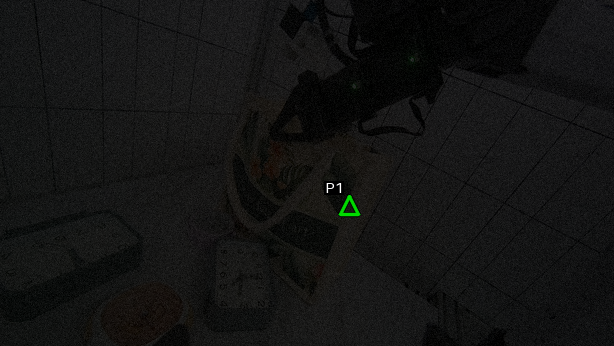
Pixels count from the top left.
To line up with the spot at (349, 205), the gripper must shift right.
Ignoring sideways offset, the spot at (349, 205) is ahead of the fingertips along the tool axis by 26 centimeters.
